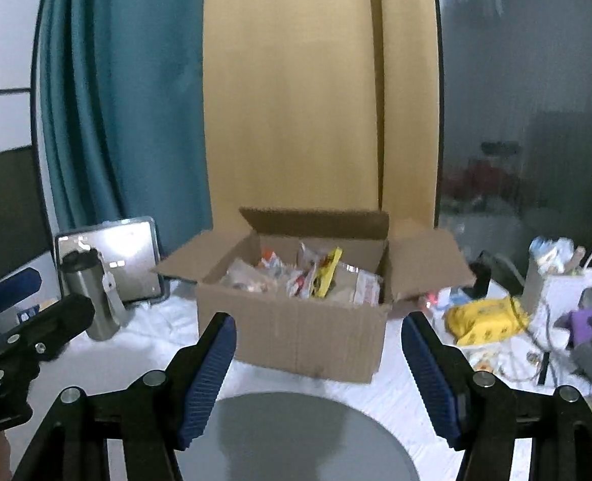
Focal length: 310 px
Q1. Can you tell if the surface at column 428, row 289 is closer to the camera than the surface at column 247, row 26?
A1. Yes.

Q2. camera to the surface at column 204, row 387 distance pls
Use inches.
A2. 3.3 inches.

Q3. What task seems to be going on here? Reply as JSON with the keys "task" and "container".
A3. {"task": "packing or unpacking packaged items", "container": "open cardboard box"}

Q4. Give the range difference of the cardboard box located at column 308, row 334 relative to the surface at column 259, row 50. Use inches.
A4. -2.6 inches.

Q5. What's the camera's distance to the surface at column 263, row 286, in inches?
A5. 18.4 inches.

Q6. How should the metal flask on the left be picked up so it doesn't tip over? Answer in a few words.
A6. Grip its body firmly, keep upright

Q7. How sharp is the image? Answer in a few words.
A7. Somewhat soft, lacking fine detail

